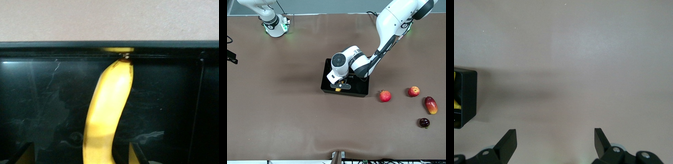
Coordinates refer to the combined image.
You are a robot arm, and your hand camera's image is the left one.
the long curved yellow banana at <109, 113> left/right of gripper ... right
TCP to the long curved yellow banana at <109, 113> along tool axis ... 6 mm
